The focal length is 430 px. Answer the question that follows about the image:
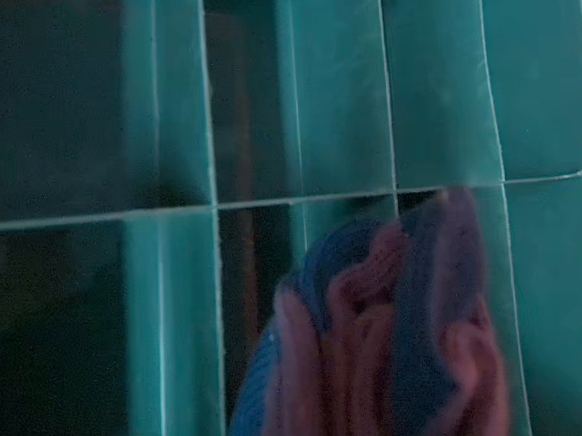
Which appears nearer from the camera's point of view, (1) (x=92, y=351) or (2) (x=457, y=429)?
(2) (x=457, y=429)

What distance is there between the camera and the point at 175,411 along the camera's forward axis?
176 millimetres

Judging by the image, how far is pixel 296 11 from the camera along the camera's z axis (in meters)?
0.197

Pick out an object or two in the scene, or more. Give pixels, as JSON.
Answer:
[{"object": "purple sock", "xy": [379, 370]}]

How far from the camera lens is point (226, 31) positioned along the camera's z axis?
0.191 meters

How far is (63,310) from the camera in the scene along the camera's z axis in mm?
168

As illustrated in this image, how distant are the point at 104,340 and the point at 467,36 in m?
0.179

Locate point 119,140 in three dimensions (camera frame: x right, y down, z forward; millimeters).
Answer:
(-61, -28, 173)

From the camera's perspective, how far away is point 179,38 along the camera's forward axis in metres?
0.142

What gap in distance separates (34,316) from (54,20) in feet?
0.308

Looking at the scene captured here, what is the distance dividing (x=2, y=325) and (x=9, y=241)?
0.078ft

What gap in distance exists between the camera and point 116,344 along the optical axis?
0.571 feet

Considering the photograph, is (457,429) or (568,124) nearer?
(457,429)

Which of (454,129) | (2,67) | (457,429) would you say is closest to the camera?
(457,429)

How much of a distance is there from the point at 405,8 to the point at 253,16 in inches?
3.02

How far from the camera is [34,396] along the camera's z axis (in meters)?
0.165

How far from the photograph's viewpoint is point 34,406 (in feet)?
0.541

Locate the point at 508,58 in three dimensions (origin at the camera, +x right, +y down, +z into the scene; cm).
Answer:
(11.5, -7.9, 20.4)
